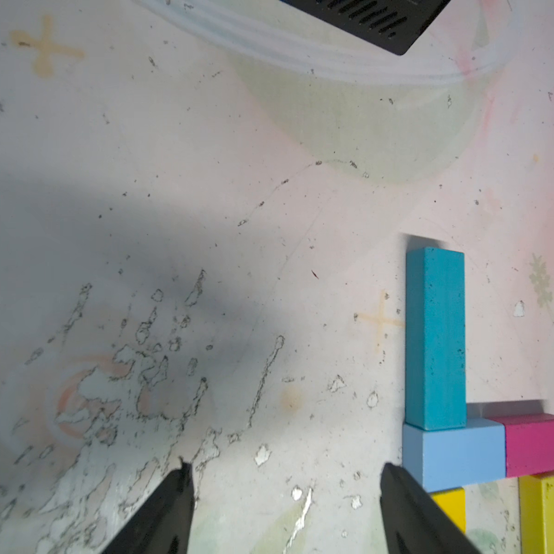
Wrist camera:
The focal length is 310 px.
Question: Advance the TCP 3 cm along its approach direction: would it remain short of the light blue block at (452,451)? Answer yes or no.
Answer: Yes.

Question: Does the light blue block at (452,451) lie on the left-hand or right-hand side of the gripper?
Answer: Right.

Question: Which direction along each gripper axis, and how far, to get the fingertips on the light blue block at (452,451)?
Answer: Right: 8.3 cm, down: 5.3 cm and forward: 4.4 cm.

